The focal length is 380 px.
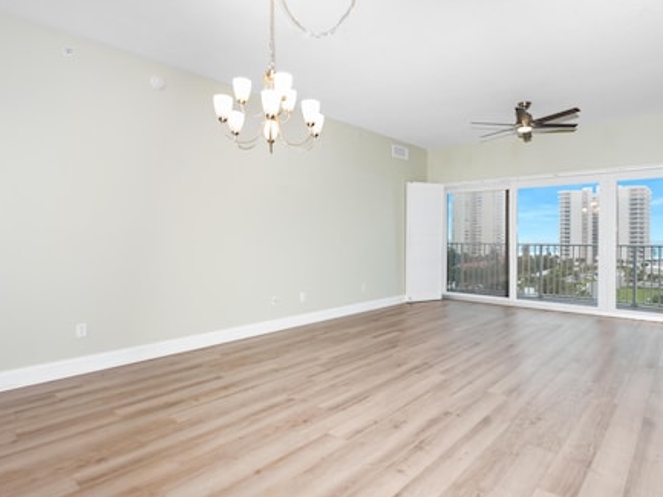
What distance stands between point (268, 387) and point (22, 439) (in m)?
1.44

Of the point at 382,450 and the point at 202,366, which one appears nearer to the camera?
the point at 382,450

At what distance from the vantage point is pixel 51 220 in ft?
11.2

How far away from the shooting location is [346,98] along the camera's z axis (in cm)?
473

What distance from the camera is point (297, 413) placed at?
2.60m

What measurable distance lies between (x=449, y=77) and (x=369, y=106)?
1.27 m

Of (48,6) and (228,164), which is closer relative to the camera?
(48,6)

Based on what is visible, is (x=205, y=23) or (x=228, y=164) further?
(x=228, y=164)

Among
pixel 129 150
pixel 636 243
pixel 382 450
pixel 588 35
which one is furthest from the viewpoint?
pixel 636 243

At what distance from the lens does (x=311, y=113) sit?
2.91 metres

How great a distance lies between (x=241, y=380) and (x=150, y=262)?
151 centimetres

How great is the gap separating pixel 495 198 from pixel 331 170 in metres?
3.18

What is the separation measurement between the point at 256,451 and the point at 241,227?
9.21 ft

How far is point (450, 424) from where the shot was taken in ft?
7.67

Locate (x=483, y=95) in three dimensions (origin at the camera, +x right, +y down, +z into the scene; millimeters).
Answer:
(1847, -1849, 4389)

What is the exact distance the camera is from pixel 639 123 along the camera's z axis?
4.85 m

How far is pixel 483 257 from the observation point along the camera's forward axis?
23.2 ft

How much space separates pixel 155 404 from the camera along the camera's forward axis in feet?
9.38

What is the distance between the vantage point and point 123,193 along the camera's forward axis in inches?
148

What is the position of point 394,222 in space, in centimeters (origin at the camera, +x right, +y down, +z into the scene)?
(115, -47, 665)

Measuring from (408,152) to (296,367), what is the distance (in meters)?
4.72

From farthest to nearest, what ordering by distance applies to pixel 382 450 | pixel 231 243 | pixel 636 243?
pixel 636 243, pixel 231 243, pixel 382 450

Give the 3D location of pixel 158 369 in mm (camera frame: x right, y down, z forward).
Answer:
(-1494, 1064, 3603)
